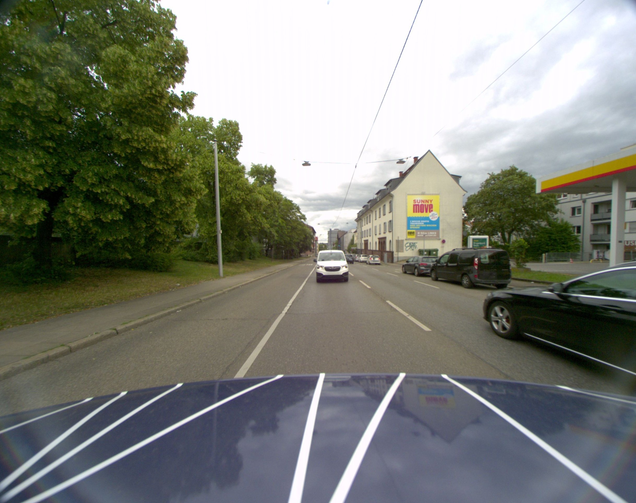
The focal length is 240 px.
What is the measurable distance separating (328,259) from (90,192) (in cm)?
1032

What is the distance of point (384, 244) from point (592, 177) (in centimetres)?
3122

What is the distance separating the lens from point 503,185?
105ft

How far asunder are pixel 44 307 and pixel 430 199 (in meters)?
38.5

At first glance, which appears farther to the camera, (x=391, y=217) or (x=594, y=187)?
(x=391, y=217)

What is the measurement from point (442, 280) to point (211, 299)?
11959 millimetres

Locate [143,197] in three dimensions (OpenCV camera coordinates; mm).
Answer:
(-5735, -1761, 8020)

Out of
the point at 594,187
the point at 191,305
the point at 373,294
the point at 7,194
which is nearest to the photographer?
the point at 7,194

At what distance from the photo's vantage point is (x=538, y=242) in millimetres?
31738

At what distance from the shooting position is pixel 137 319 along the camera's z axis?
611cm

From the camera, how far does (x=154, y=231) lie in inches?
346

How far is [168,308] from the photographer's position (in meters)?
7.23

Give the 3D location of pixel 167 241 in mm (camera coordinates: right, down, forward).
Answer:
(-6738, -441, 10872)

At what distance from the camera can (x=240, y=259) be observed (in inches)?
989

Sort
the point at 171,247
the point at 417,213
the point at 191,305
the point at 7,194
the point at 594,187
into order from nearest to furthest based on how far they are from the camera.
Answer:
the point at 7,194 → the point at 191,305 → the point at 171,247 → the point at 594,187 → the point at 417,213

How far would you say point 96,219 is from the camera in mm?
6912

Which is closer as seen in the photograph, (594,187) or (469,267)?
(469,267)

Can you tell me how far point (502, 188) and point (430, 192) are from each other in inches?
477

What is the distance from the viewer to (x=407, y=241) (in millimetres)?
35403

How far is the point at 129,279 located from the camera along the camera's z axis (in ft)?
36.4

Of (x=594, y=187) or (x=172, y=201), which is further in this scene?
(x=594, y=187)

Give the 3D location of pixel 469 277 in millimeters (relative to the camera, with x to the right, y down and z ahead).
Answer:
(6676, 1127, 10256)

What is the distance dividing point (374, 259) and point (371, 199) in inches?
947
